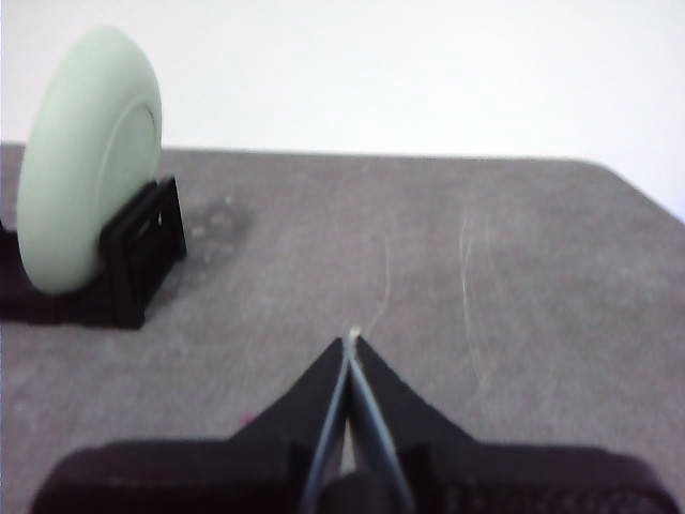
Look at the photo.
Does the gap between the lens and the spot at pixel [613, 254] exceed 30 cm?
Yes.
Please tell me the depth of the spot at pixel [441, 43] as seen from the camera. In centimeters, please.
Around 66.6 cm.
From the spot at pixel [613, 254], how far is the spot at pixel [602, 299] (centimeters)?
Around 9.4 cm.
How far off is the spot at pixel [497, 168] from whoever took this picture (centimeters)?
Around 71.6 cm.
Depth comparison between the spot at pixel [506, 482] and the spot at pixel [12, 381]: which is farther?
The spot at pixel [12, 381].
